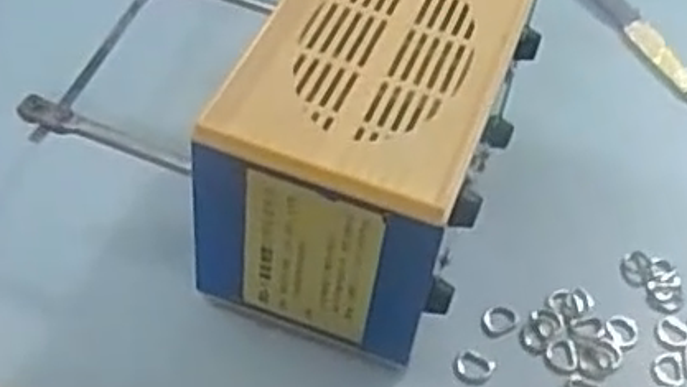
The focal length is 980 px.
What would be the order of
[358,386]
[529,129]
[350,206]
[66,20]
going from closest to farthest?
[350,206], [358,386], [529,129], [66,20]

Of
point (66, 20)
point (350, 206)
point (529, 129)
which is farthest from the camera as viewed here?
point (66, 20)

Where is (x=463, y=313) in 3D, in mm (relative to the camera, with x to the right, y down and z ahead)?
(60, 60, 486)

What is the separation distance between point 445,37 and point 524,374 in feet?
0.554

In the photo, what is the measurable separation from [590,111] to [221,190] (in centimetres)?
26.9

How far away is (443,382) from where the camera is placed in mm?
471

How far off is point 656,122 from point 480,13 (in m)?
0.194

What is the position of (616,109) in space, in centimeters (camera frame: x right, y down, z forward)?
(17.1, -5.3, 59.9)

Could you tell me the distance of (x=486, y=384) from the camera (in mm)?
472

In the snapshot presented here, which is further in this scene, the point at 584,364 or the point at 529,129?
the point at 529,129

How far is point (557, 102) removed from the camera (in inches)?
22.96

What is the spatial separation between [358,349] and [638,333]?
14.6 centimetres

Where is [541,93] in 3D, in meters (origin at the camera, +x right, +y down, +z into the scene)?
(0.120, -0.061, 0.583)

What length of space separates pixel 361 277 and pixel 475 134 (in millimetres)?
80

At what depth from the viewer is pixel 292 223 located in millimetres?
415

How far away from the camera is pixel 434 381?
1.546ft

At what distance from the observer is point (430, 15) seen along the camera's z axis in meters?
0.461

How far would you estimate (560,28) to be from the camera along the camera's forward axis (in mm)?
634

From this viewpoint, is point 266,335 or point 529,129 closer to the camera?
point 266,335

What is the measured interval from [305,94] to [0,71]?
0.355 m

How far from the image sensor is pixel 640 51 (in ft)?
2.066

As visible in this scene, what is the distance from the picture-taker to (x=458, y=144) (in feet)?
1.308
